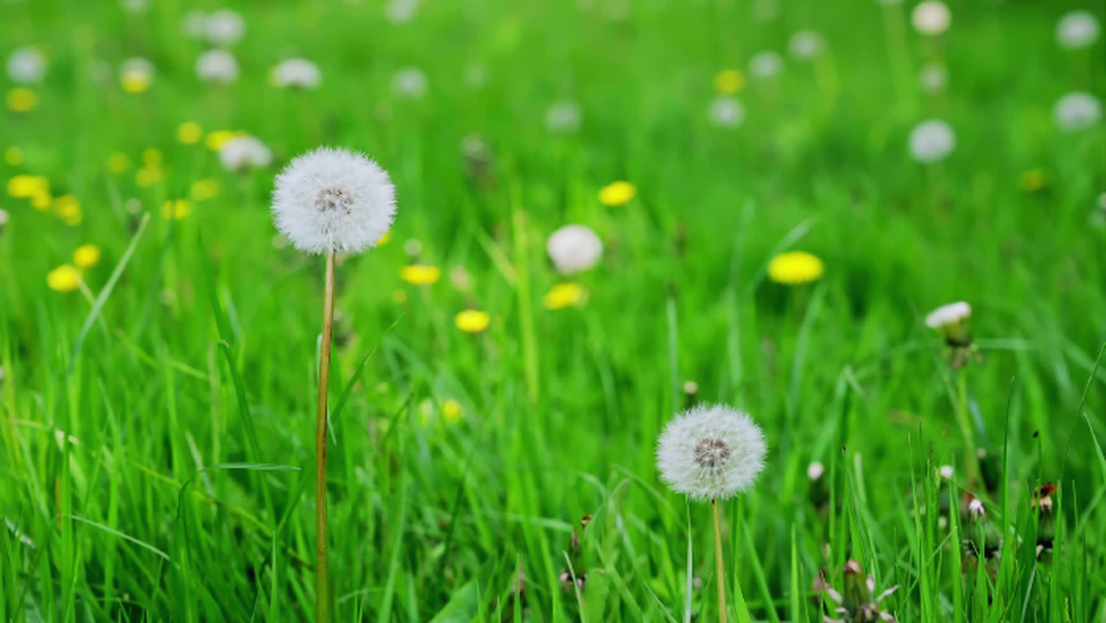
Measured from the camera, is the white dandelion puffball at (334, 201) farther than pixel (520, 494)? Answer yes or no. No.
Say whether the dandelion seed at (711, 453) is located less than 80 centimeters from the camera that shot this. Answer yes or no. Yes.
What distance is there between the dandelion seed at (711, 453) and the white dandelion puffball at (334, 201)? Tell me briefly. 17.8 centimeters
